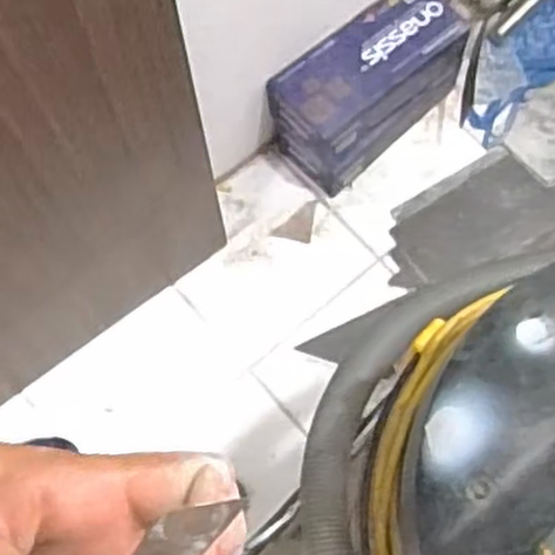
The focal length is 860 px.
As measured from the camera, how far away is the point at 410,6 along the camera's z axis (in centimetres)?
152.2

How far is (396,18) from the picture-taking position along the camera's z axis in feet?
4.966

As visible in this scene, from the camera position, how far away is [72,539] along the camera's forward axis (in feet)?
0.823

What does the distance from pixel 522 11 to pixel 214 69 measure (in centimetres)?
70.3

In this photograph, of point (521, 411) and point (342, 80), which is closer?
point (521, 411)

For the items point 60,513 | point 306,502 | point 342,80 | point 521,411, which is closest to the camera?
point 60,513

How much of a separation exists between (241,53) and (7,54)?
642mm

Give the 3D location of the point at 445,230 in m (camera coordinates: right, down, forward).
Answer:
(0.317, -0.090, 1.604)

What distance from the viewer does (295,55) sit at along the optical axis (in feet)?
4.906

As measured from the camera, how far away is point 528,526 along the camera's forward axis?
1.510 feet

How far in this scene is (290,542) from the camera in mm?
1205

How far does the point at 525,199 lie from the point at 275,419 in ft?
2.089

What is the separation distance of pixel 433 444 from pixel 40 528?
1.162ft

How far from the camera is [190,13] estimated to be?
51.06 inches

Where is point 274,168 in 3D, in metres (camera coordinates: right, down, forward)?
(-0.004, -0.209, 1.653)

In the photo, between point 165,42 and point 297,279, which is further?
point 297,279

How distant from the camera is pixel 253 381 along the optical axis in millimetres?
1507

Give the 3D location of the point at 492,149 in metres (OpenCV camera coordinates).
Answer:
(0.422, -0.252, 1.663)

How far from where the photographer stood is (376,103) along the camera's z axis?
4.865ft

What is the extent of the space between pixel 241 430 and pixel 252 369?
115mm

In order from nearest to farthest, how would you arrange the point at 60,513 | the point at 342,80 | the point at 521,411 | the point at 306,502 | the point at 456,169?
the point at 60,513 < the point at 521,411 < the point at 306,502 < the point at 342,80 < the point at 456,169

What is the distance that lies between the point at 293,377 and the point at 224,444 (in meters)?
0.166

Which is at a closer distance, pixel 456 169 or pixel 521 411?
pixel 521 411
